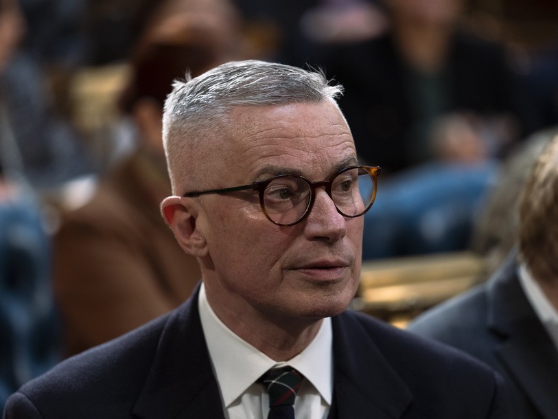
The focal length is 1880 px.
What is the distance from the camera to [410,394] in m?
3.22

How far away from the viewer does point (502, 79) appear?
9.30 metres

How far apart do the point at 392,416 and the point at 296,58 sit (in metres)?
6.78

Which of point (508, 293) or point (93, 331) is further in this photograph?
point (93, 331)

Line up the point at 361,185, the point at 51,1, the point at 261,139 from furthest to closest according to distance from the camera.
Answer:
the point at 51,1 → the point at 361,185 → the point at 261,139

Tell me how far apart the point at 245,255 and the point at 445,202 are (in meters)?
3.88

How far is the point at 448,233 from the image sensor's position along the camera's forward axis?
6733 millimetres

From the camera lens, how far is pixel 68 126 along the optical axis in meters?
9.73

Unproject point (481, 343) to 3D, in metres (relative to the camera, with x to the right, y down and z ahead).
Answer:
(0.42, 0.28, 3.89)

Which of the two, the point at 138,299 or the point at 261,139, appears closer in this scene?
the point at 261,139

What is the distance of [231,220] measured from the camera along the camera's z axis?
2941 mm

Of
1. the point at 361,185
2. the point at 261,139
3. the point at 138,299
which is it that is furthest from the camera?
the point at 361,185

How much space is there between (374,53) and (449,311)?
4852 mm

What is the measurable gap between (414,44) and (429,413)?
579 cm

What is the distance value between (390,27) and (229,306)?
19.6 ft

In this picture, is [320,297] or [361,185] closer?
[320,297]

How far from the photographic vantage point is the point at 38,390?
305 cm

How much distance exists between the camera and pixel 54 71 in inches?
386

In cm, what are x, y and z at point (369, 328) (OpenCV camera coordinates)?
(17, 22, 347)

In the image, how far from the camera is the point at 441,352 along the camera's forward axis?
3.40 m

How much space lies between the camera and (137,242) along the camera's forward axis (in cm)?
513

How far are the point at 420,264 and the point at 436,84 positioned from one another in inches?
127

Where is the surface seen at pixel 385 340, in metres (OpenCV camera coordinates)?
(0.19, 0.24, 3.43)
